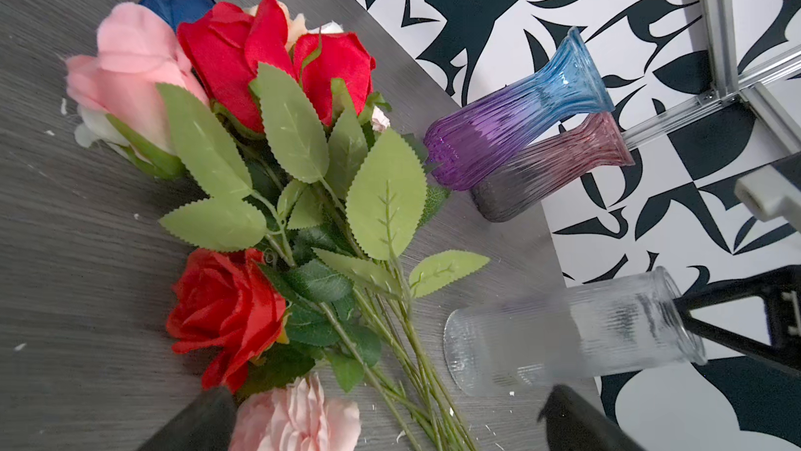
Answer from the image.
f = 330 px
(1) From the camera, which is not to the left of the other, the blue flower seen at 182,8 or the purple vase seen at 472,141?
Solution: the purple vase
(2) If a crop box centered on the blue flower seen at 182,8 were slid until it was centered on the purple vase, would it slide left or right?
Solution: right
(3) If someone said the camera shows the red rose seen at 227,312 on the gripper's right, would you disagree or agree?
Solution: disagree
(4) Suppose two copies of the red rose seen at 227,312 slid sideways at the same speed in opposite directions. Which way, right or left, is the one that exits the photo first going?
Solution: left
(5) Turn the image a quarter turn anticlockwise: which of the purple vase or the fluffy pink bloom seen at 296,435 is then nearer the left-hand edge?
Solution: the purple vase
